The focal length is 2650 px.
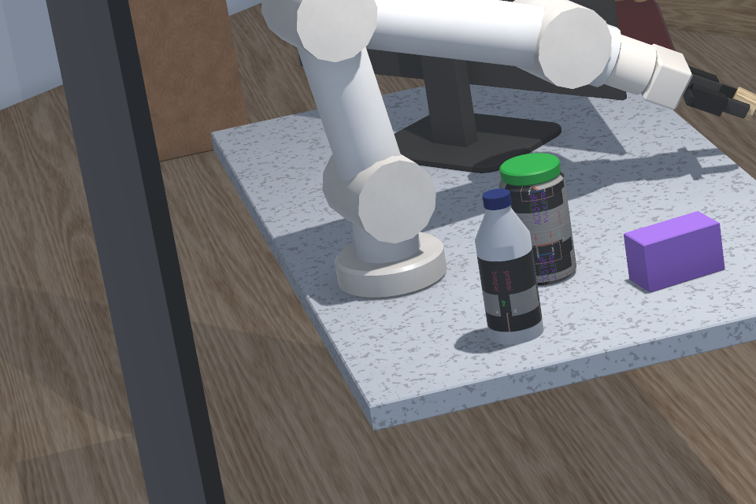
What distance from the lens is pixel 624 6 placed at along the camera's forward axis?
5077 mm

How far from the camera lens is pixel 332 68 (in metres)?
2.964

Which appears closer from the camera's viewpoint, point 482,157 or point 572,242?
point 572,242

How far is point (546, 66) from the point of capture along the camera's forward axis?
3.118 metres

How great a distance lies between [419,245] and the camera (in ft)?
10.126

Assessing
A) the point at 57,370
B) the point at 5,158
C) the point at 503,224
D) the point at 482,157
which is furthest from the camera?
the point at 5,158

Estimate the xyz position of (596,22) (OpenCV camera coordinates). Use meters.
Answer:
(0.258, -0.271, 3.129)

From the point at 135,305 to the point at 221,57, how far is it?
2.911 m

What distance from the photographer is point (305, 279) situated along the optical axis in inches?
123.80

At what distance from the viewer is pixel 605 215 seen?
3191 mm

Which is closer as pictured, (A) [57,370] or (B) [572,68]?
(B) [572,68]

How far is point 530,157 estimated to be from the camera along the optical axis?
3015 millimetres

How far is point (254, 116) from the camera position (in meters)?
6.302

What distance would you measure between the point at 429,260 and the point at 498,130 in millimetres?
499

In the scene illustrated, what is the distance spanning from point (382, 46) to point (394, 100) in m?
0.726

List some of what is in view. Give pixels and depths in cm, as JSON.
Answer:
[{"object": "block", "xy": [674, 251], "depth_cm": 294.4}]

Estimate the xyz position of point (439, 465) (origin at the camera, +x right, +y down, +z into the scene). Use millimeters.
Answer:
(101, 355, 4399)

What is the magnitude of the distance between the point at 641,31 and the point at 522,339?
2.126 metres
